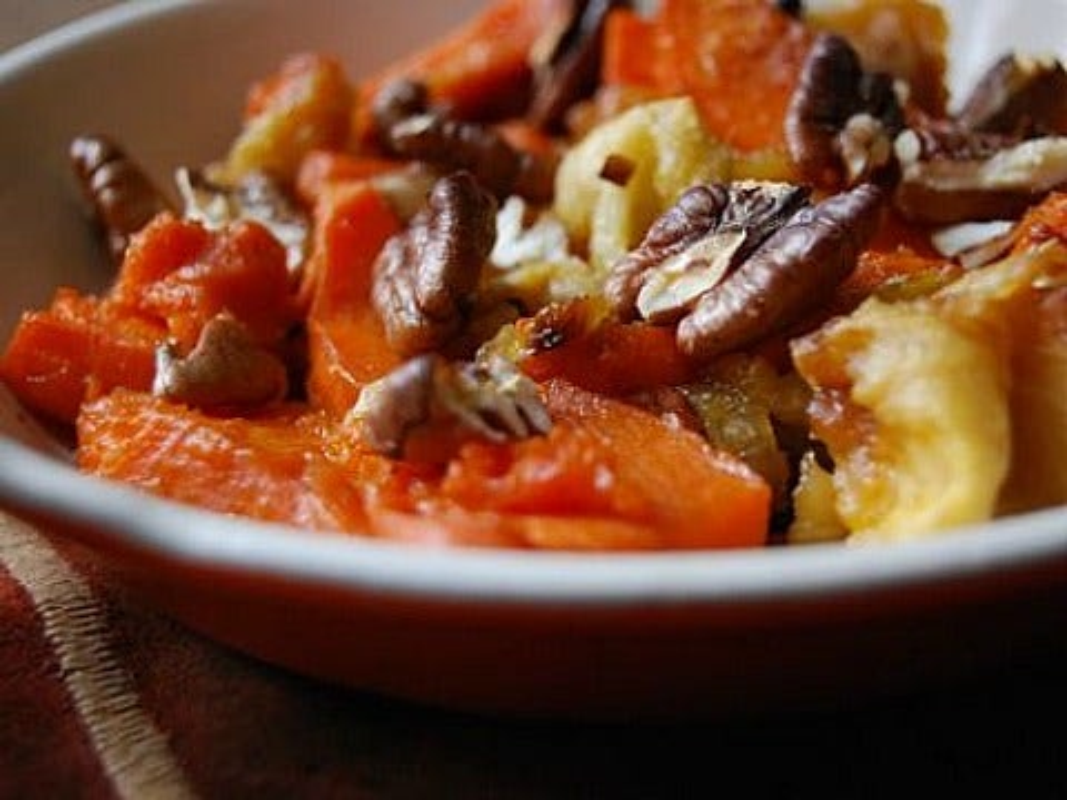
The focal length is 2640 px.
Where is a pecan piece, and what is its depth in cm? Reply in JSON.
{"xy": [783, 274], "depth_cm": 31.5}
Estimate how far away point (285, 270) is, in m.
0.372
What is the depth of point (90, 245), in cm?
41.2
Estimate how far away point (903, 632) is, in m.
0.275
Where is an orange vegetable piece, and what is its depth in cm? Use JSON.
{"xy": [614, 481], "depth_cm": 29.3}
